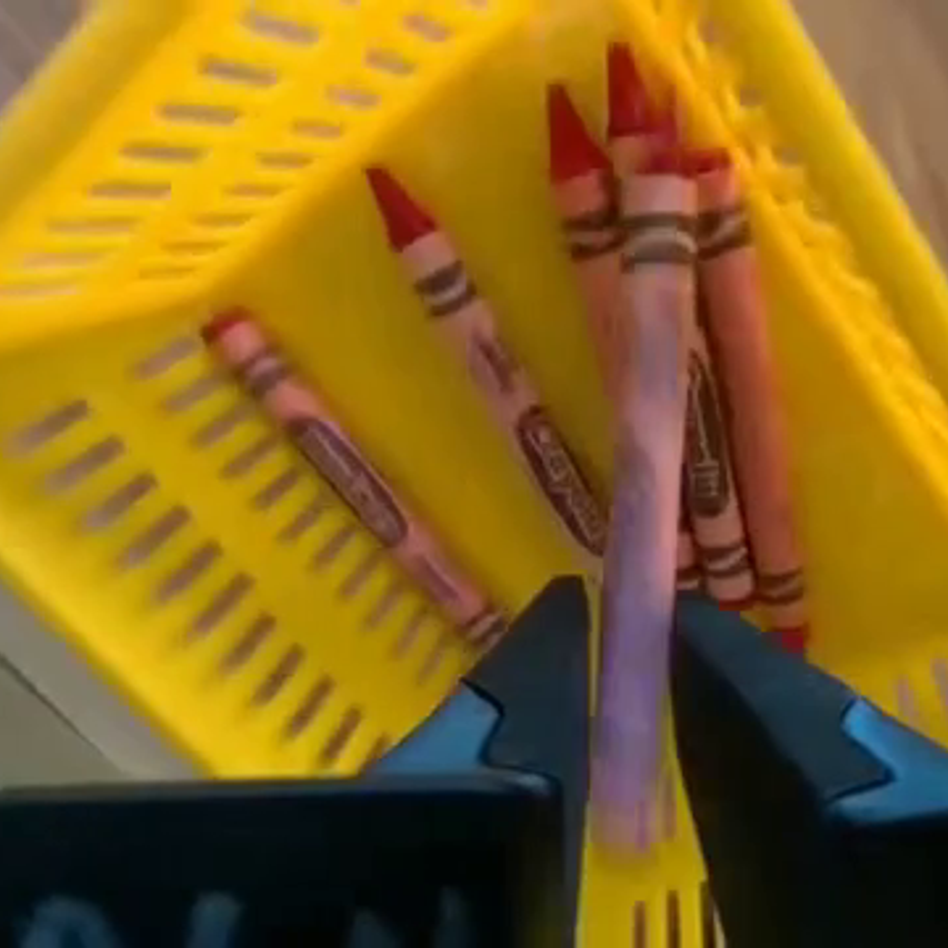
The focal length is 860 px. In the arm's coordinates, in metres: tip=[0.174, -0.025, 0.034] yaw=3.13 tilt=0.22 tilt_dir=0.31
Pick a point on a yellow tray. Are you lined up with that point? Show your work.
Yellow tray: pixel (156, 201)
Going straight down, the gripper lands at: (648, 619)
Offset right in the image: about -0.064 m
Offset up in the image: about 0.049 m
Image right, in the arm's axes = (cos(yaw), sin(yaw)) = (cos(3.13), sin(3.13)) = (-1.000, 0.012)
Image up, in the arm's axes = (-sin(yaw), cos(yaw)) = (-0.012, -1.000)
Move = offset right * image right + offset up * image up = -0.064 * (-1.000, 0.012) + 0.049 * (-0.012, -1.000) = (0.063, -0.050) m
Goal = tip + move = (0.174, -0.025) + (0.063, -0.050) = (0.237, -0.075) m
Distance to move = sqrt(0.063^2 + (-0.050)^2) = 0.080 m
Lined up (within 0.02 m)? 0.080 >= 0.02, so no
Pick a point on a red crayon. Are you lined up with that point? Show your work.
Red crayon: pixel (243, 346)
Going straight down, the gripper lands at: (648, 619)
Offset right in the image: about -0.073 m
Offset up in the image: about 0.022 m
Image right, in the arm's axes = (cos(yaw), sin(yaw)) = (cos(3.13), sin(3.13)) = (-1.000, 0.012)
Image up, in the arm's axes = (-sin(yaw), cos(yaw)) = (-0.012, -1.000)
Move = offset right * image right + offset up * image up = -0.073 * (-1.000, 0.012) + 0.022 * (-0.012, -1.000) = (0.073, -0.023) m
Goal = tip + move = (0.174, -0.025) + (0.073, -0.023) = (0.247, -0.048) m
Distance to move = sqrt(0.073^2 + (-0.023)^2) = 0.077 m
Lined up (within 0.02 m)? 0.077 >= 0.02, so no
